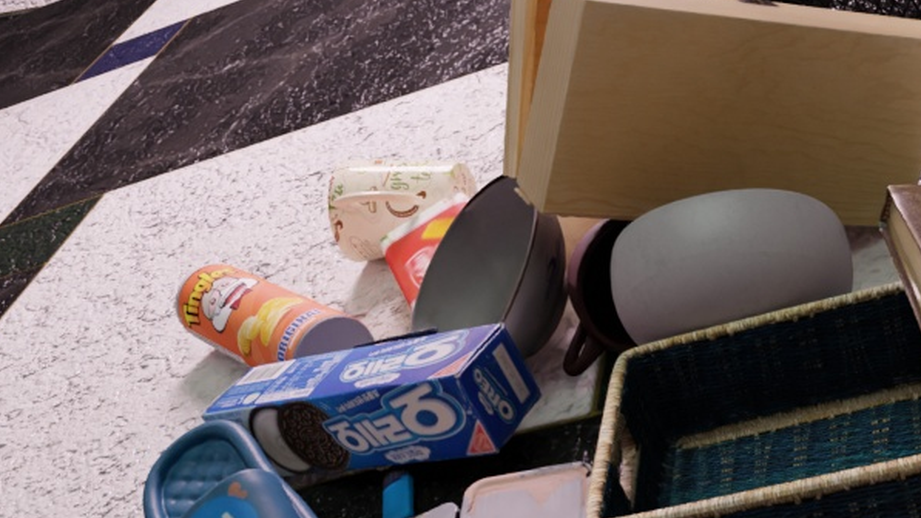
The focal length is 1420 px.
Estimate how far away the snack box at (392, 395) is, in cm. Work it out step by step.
Edges: (207, 419), (528, 365)
Actual span ~ 19.7 cm
Span in pixels = sqrt((528 - 207)**2 + (419 - 365)**2) = 326 px
Depth = focal length * actual span / span in pixels = 1420 * 19.7 / 326 = 85.8 cm
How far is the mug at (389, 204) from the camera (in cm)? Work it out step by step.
Edges: (326, 191), (476, 189)
Actual span ~ 11.5 cm
Span in pixels = sqrt((476 - 326)**2 + (191 - 189)**2) = 150 px
Depth = focal length * actual span / span in pixels = 1420 * 11.5 / 150 = 108.9 cm
